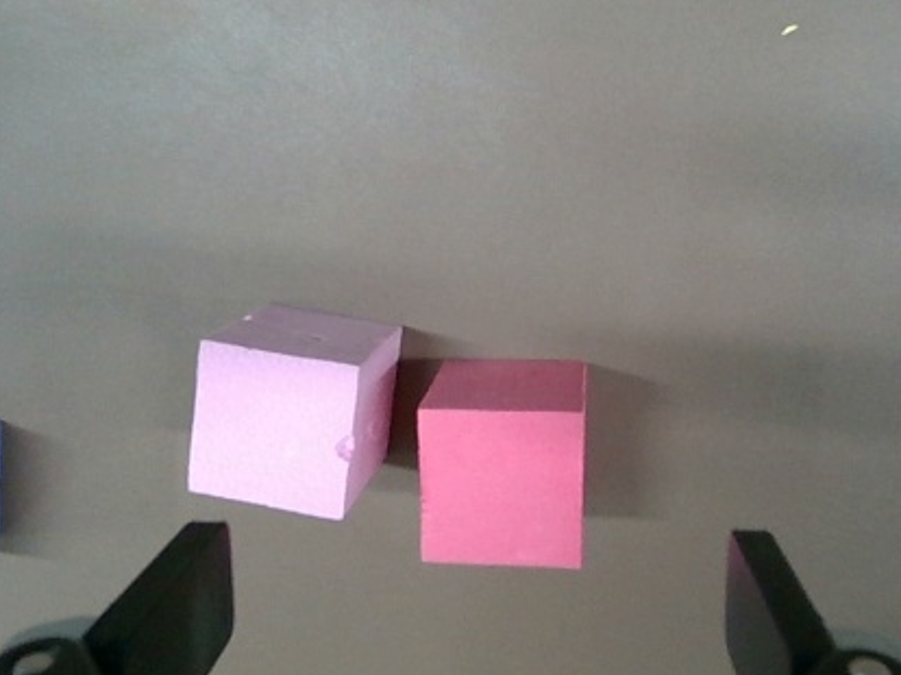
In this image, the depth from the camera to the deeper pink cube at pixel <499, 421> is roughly 300 millimeters.
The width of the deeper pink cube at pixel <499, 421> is 59 millimeters.
